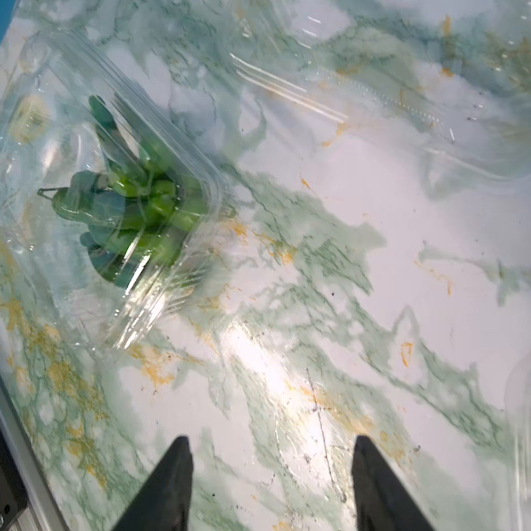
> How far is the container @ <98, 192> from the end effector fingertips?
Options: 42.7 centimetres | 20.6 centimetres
20.6 centimetres
